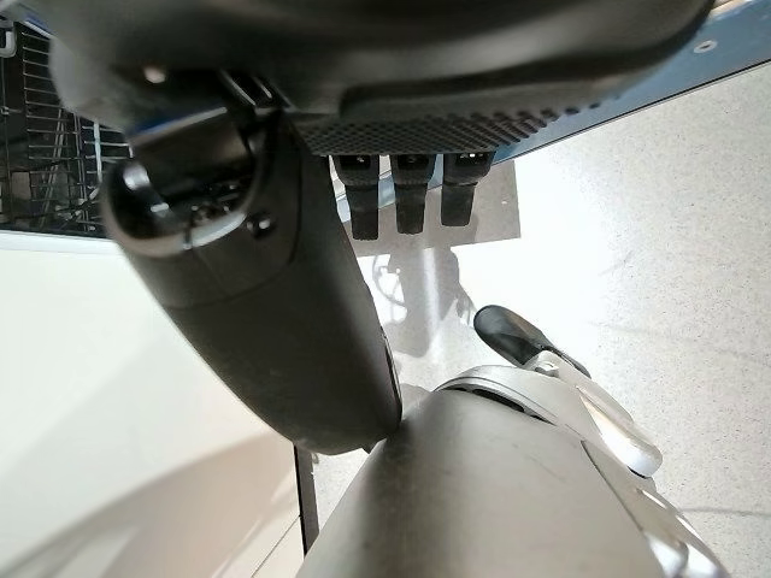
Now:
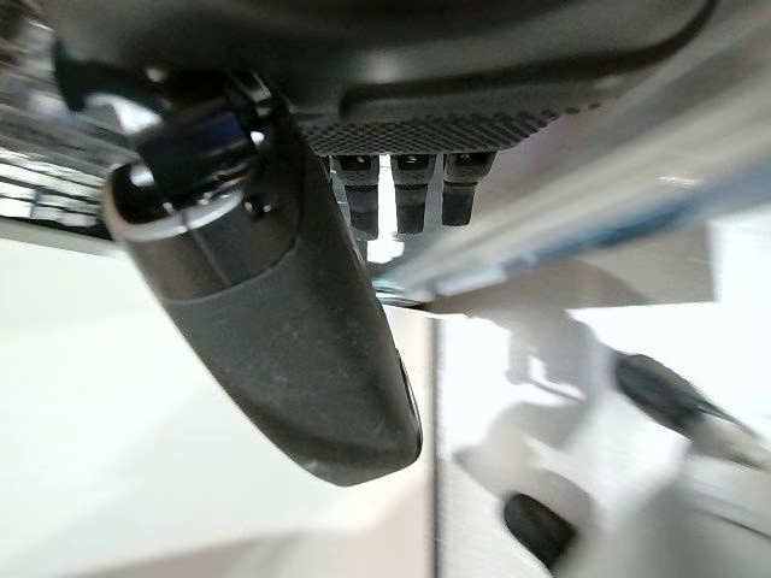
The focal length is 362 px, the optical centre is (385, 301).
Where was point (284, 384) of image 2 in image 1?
on the gripper
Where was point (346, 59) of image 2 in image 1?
on the gripper
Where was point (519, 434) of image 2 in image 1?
hidden
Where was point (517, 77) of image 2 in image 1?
on the gripper
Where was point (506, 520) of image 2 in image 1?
hidden
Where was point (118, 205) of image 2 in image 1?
on the gripper
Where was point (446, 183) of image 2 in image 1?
on the gripper
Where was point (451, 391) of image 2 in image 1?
hidden
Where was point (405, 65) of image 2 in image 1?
on the gripper
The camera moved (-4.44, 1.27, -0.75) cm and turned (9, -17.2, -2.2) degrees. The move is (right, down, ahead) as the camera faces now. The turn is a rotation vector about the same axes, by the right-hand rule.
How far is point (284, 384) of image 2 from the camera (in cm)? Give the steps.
In image 1: it moves with the camera, so can't triangulate
Estimated depth ≈ 6.7 cm
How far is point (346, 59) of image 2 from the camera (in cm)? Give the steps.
In image 1: it moves with the camera, so can't triangulate
Estimated depth ≈ 4.5 cm
